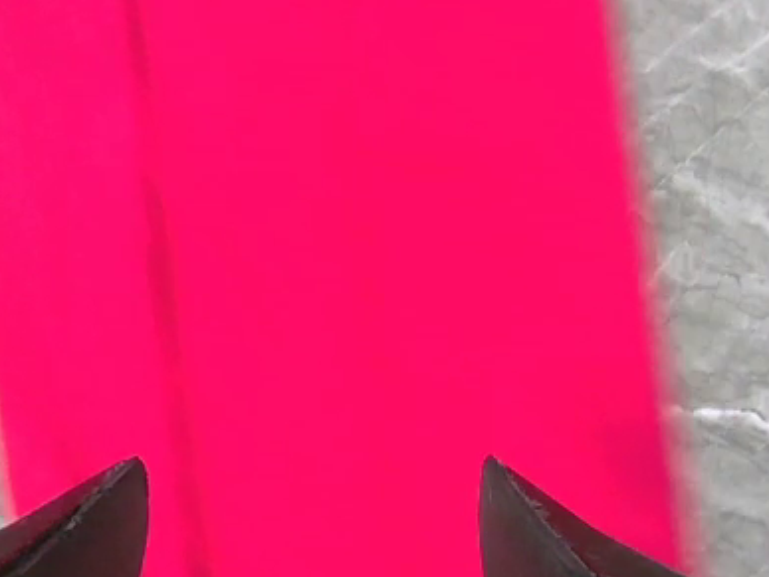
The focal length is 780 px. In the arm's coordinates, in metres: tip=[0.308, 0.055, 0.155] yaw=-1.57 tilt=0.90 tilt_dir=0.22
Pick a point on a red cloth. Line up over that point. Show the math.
Red cloth: pixel (306, 234)
Where the gripper would land: (432, 431)
Gap right in the image ≈ -0.047 m
Gap up in the image ≈ 0.074 m
Image right, in the arm's axes = (cos(yaw), sin(yaw)) = (cos(-1.57), sin(-1.57)) = (0.001, -1.000)
Image up, in the arm's axes = (-sin(yaw), cos(yaw)) = (1.000, 0.001)
Move = gap right × image right + gap up × image up = -0.047 × (0.001, -1.000) + 0.074 × (1.000, 0.001) = (0.074, 0.047) m
Target = tip + move = (0.308, 0.055) + (0.074, 0.047) = (0.382, 0.102) m
Length of the move = √(0.074² + 0.047²) = 0.088 m
Already lined up (within 0.02 m)? 0.088 ≥ 0.02, so no
